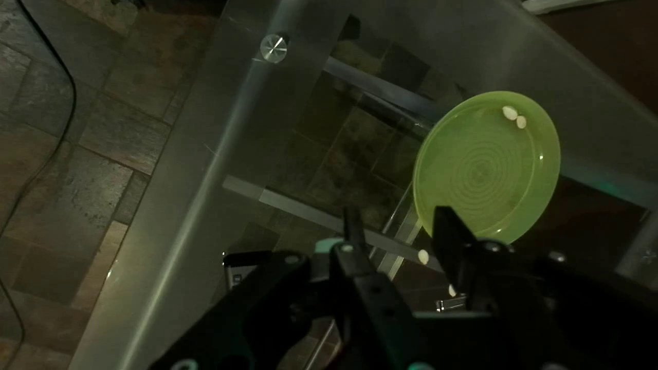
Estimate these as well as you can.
[request] Depth-wise, which is further back, the point at (30, 44) or the point at (344, 85)?
[reply] Probably the point at (30, 44).
[request] what is distance of the point at (71, 266) to the camera
Report lengths in cm.
[reply] I'd estimate 111.0 cm.
[request] Between the point at (445, 307) and the point at (600, 229), how far is it (cm)?
[reply] approx 24.3 cm
[request] Which is closer to where the photo was taken from, the point at (600, 229) or the point at (230, 123)?
[reply] The point at (230, 123) sits closer.
[request] What depth would a depth sensor at the camera report for the point at (387, 232) (cm)?
[reply] Looks like 44.2 cm.
[request] What distance is the point at (445, 307) from the camera at (cm)?
[reply] Depth: 49.4 cm.
